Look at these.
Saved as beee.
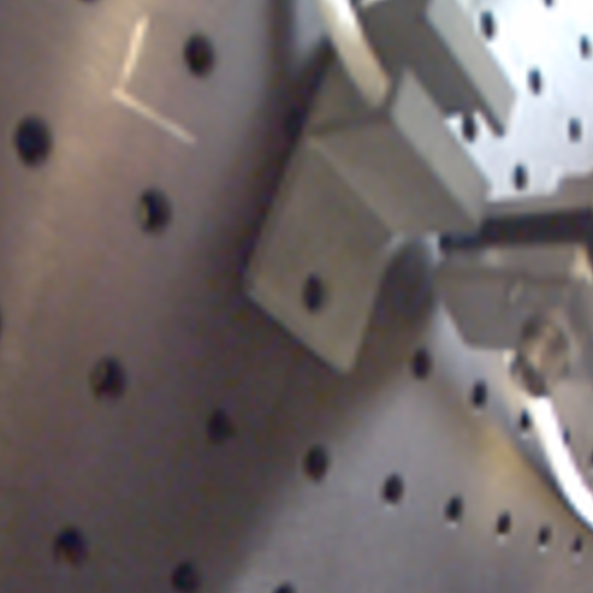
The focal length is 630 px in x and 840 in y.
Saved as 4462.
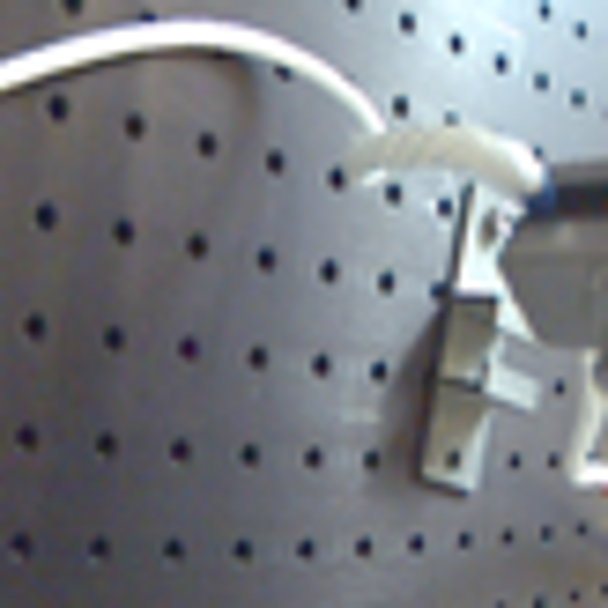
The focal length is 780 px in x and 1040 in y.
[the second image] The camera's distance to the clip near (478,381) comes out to 27 cm.
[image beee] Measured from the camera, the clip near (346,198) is 13 cm away.
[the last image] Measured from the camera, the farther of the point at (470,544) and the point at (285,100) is the point at (470,544).
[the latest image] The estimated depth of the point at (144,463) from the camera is 24 cm.
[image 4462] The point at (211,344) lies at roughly 25 cm from the camera.
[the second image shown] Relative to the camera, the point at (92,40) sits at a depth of 22 cm.
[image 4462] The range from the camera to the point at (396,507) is 29 cm.
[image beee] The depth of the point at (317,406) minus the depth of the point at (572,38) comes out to -5 cm.
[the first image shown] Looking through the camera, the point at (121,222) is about 11 cm away.
